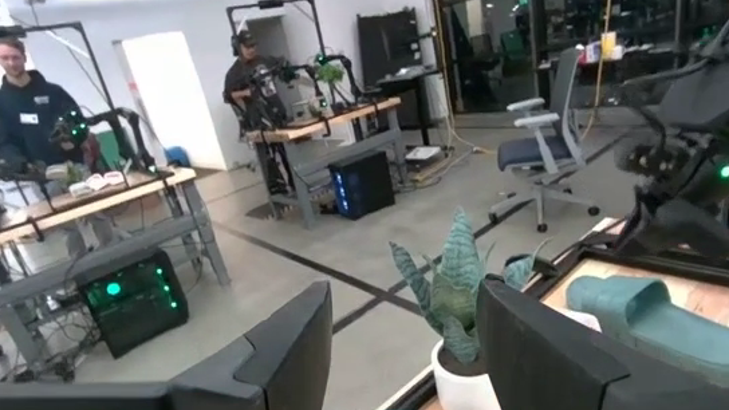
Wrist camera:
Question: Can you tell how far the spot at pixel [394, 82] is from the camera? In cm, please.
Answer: 418.8 centimetres

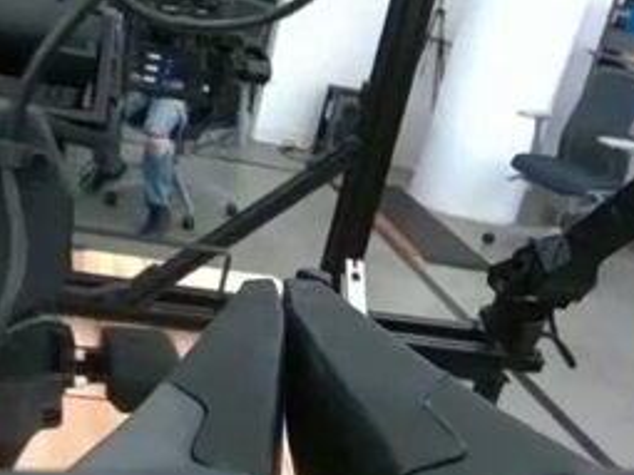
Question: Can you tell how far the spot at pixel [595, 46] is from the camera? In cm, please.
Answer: 494.5 centimetres

